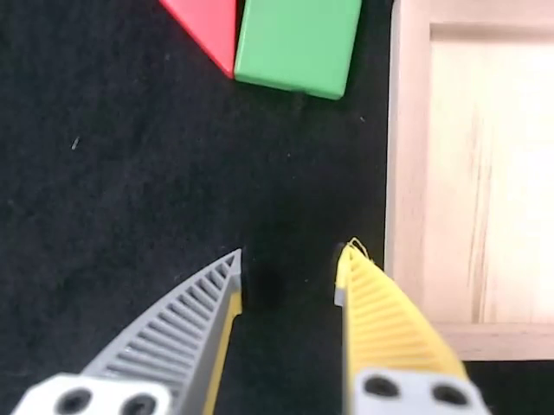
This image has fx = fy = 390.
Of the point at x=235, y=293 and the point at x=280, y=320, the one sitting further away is the point at x=280, y=320.
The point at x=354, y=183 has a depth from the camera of 13.2 cm.
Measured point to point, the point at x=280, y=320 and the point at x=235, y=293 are 2.8 cm apart.
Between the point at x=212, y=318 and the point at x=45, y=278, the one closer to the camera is the point at x=212, y=318.
